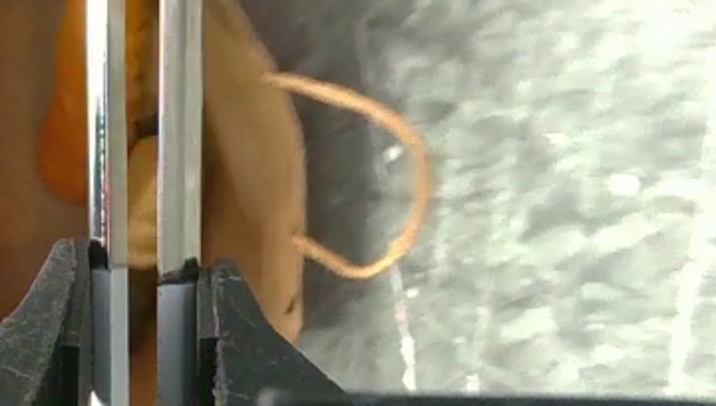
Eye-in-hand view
Checking: how far is point x=76, y=269 from point x=691, y=190 in inches?
Answer: 8.2 inches
does point x=621, y=241 sit further than 30 inches away from the lens
(yes/no)
Answer: No
Point x=378, y=138 farther than point x=691, y=190 by in inches?
Answer: 4.3 inches
Tell me: point x=707, y=365 or point x=446, y=76, which is nearer the camera?
Answer: Point x=707, y=365
point x=76, y=269 further than 9.6 inches from cam
(yes/no)
Answer: No
what depth is point x=683, y=289 at
I need it in inches.
Answer: 11.2 inches
Taking depth into account, what's the distance between point x=446, y=76 and point x=621, y=241 in inches?
Answer: 3.9 inches
